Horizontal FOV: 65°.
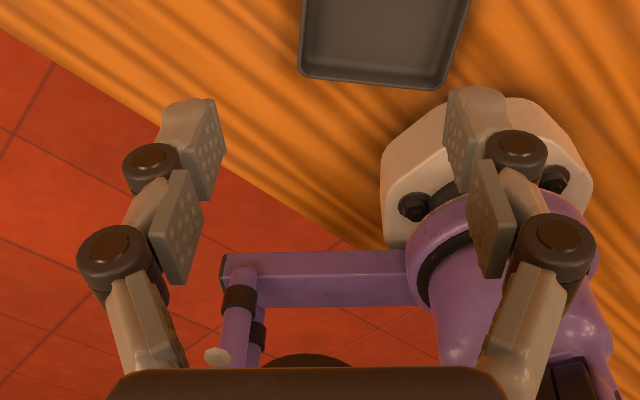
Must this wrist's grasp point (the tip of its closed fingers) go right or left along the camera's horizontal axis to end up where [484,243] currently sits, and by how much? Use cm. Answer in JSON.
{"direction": "right", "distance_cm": 3.0}

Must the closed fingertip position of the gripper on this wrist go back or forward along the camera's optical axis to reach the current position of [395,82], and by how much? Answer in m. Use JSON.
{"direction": "forward", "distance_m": 0.211}

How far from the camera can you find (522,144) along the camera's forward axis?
108mm

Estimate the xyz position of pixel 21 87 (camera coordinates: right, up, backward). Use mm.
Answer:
(-757, 285, -1280)

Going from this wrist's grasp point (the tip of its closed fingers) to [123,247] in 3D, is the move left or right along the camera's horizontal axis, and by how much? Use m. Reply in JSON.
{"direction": "left", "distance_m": 0.039}

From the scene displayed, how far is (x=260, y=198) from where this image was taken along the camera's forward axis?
1.538m

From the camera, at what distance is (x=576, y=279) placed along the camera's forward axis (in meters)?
0.089

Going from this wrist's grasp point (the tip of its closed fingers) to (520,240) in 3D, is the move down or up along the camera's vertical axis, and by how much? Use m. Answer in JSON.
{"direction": "down", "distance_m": 0.023}

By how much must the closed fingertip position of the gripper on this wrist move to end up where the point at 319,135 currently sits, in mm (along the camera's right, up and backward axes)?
(-3, 35, -266)

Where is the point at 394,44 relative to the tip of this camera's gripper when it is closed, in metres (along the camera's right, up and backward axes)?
(0.047, 0.088, -0.208)

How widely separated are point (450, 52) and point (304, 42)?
0.095 metres

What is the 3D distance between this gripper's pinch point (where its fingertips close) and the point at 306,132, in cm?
26.7

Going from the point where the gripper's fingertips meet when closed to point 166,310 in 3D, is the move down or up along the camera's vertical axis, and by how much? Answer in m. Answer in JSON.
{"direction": "down", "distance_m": 0.036}

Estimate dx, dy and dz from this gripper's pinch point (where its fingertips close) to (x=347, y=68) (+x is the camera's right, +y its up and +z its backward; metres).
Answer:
(0.016, 0.075, -0.217)

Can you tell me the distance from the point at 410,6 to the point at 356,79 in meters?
0.056

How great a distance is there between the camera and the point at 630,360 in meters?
0.629

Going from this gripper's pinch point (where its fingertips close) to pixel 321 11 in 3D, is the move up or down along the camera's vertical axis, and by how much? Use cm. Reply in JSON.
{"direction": "up", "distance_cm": 10.5}

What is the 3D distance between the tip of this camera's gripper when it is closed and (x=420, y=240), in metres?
0.203

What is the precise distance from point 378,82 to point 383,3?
0.050 meters

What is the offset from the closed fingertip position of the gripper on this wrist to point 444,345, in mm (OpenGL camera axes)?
(68, -99, -159)
